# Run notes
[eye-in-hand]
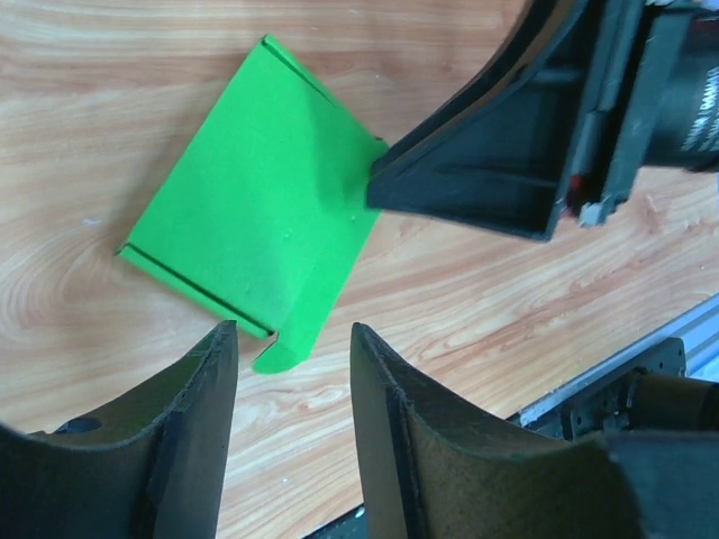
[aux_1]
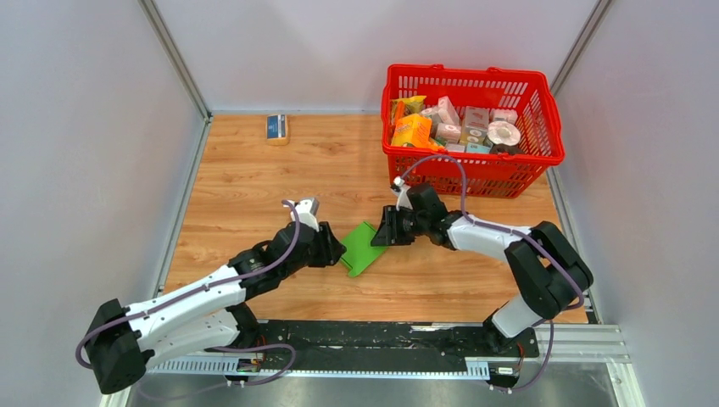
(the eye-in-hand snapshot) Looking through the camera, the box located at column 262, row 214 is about 231 mm away.
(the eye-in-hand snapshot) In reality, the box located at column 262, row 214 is 102 mm wide.
